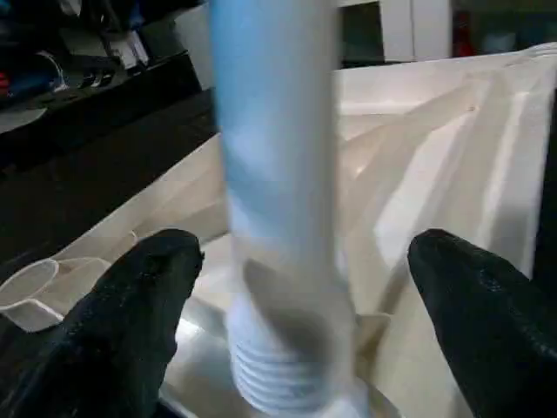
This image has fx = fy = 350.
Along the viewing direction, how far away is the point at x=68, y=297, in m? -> The depth is 0.29 meters.
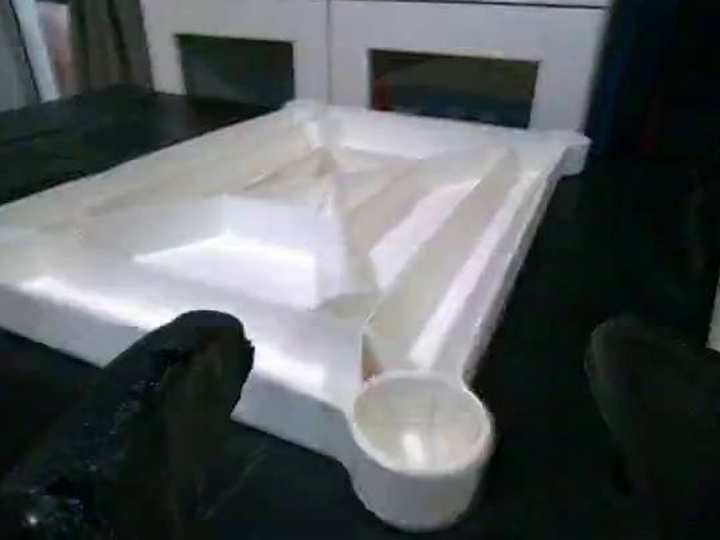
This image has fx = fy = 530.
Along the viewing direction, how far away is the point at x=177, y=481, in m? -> The depth is 0.07 meters.
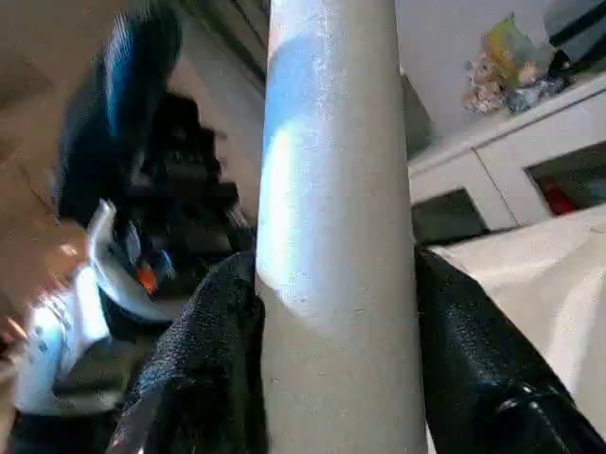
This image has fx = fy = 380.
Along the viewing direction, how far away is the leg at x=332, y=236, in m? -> The depth is 0.08 meters.
